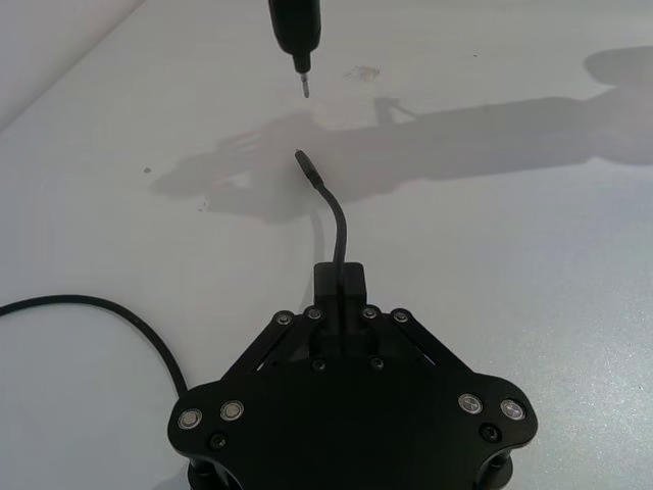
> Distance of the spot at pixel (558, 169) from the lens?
0.254 m.
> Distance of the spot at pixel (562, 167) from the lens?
0.255 m.
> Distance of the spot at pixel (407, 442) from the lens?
0.091 m.
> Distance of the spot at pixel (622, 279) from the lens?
0.211 m.
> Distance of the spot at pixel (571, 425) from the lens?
0.175 m.
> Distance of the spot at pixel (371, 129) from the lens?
0.288 m.
